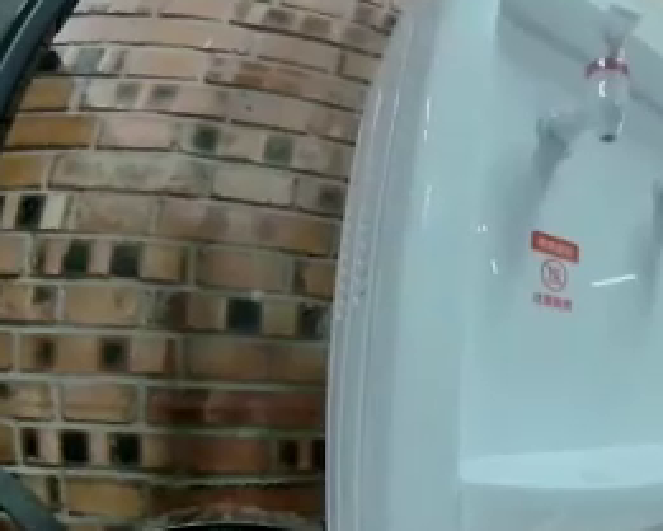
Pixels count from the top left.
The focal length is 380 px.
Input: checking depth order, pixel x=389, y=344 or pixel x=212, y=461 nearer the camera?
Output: pixel x=389, y=344
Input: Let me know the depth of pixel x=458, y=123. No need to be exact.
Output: 7 inches
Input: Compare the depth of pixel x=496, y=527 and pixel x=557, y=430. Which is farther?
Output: pixel x=557, y=430
